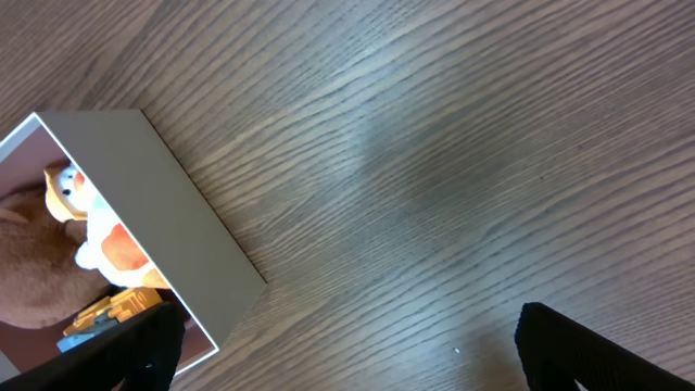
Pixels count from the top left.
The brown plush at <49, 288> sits 306 mm from the gripper's fingertips.
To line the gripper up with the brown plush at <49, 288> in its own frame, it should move 240 mm to the left and 115 mm down.
